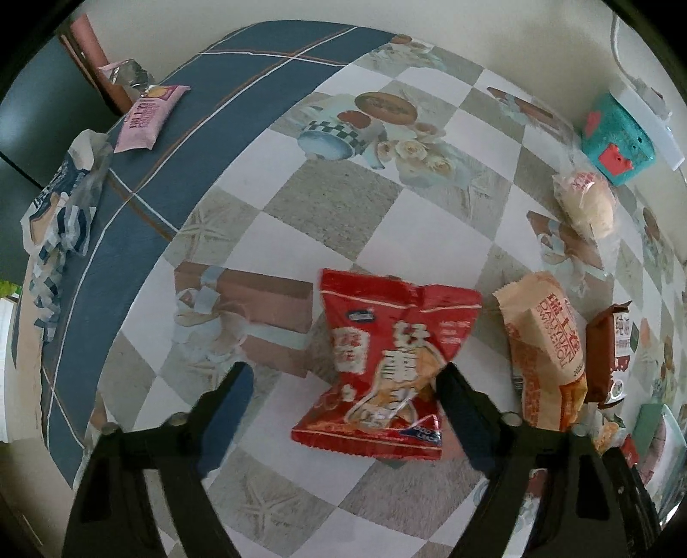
Measured from the camera, is the surface at (387, 444) farther than the surface at (271, 435)? Format: JSON -> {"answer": false}
Please report the distance between the lens and the surface at (507, 197). In cm, please. Format: JSON -> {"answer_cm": 15.4}
What is the depth value of the red chip bag @ (386, 368) (cm)? Format: JSON -> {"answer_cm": 9.4}
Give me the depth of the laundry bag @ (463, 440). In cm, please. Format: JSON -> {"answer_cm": null}
